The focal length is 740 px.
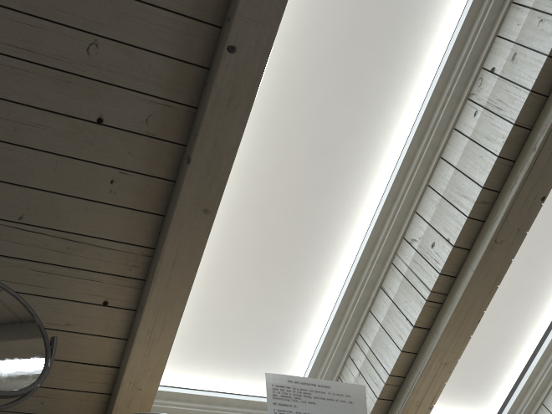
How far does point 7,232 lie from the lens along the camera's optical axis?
1.15m

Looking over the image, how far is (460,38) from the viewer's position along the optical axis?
1.47 m

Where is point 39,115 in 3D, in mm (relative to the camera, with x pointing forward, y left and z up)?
(1096, 344, 132)

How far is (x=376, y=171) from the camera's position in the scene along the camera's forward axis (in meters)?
1.60

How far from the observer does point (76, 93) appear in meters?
1.10

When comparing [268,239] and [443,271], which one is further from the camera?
[268,239]

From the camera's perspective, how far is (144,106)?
1.14 meters

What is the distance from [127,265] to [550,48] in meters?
0.81

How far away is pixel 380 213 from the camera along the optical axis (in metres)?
1.58

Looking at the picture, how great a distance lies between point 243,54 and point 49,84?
0.28 m

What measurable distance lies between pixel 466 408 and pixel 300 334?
1.98ft

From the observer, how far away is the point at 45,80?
1080 millimetres

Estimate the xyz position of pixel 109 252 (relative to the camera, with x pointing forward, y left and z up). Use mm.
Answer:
(1212, 274, -75)

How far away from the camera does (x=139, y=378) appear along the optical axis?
4.20 ft

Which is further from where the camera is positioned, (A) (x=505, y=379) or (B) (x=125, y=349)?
(A) (x=505, y=379)

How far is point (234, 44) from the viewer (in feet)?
3.61

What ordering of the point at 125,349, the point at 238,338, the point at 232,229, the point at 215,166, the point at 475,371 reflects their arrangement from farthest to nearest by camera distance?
the point at 475,371 > the point at 238,338 > the point at 232,229 > the point at 125,349 > the point at 215,166

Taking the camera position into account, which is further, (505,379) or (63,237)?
(505,379)

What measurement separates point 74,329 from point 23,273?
135mm

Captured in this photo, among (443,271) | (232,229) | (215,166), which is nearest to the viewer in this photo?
(215,166)

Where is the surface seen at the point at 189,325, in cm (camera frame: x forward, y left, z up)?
(162, 19, -26)

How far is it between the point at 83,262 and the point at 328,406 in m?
0.58

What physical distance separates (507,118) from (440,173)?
192mm
